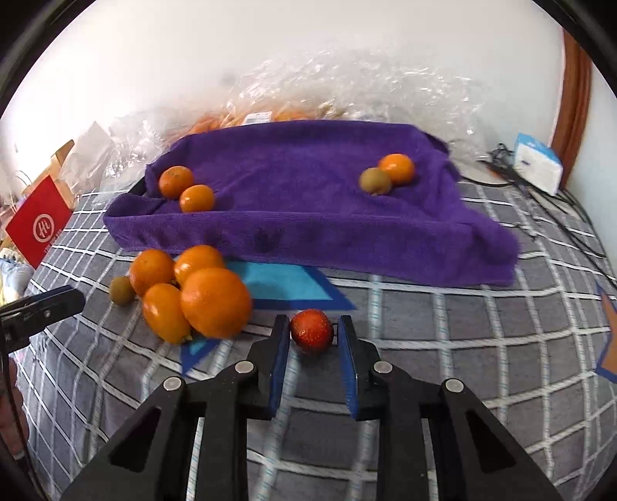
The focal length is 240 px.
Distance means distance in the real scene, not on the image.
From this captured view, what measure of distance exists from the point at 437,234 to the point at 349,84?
1.044 feet

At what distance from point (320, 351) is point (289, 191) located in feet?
0.50

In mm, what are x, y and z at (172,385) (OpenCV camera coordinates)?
(-45, 39, 59)

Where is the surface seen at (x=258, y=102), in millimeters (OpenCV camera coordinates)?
(-94, -278, 335)

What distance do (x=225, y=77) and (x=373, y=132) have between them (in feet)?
1.14

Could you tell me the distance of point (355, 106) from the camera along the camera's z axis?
0.29 meters

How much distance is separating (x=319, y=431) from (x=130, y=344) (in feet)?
0.45

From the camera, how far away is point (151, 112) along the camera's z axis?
0.997 feet

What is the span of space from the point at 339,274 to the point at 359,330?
0.134 ft

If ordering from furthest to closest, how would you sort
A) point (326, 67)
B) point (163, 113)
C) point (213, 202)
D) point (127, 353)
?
point (163, 113) > point (326, 67) > point (213, 202) > point (127, 353)

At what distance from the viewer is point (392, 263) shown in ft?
0.48

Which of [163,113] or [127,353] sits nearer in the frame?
[127,353]

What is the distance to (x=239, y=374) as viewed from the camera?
7.0 centimetres

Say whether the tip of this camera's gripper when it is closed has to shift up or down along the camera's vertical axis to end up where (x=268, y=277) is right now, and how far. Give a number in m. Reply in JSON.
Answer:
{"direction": "up", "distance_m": 0.027}

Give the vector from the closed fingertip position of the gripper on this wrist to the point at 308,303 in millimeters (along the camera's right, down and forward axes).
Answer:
(-4, -12, 15)

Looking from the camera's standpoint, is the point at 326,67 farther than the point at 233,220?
Yes

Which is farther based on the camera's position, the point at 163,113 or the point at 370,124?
the point at 163,113

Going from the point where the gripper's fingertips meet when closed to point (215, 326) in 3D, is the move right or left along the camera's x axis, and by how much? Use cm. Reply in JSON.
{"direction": "left", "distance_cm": 5.2}

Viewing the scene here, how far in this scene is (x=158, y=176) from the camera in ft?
0.77

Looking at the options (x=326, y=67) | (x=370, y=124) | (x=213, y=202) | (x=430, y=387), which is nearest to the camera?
(x=430, y=387)

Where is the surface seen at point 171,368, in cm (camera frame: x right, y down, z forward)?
(-8.5, 6.3, 11.4)

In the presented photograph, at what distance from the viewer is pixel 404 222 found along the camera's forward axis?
13.2cm

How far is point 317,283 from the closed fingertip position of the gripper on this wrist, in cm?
3.4

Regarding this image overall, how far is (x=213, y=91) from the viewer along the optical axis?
0.38 meters

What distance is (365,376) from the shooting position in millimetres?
72

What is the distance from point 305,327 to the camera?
0.354ft
